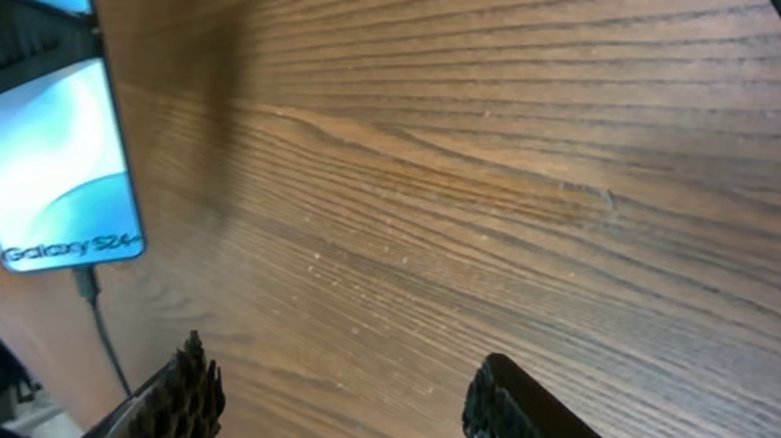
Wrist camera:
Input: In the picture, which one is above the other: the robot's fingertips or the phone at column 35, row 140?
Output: The phone at column 35, row 140.
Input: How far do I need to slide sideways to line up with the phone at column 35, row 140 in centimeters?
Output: 15.7cm to the left.
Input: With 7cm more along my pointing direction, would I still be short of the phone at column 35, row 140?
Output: yep
